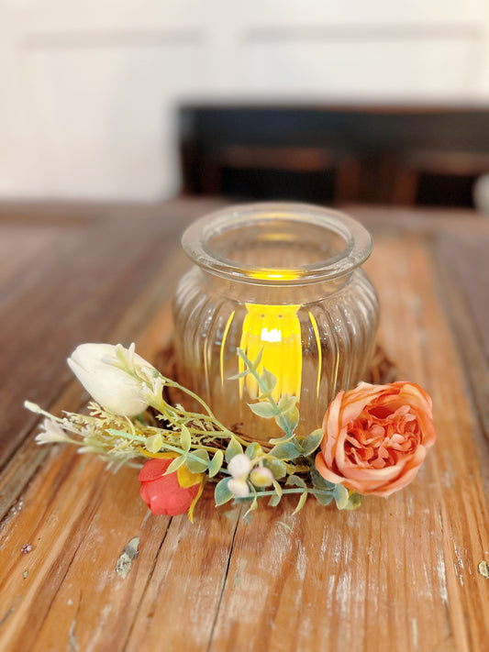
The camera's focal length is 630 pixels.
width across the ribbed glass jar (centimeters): 12.8
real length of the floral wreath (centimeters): 19.1
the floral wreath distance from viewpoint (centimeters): 29.9
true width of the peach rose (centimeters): 6.0
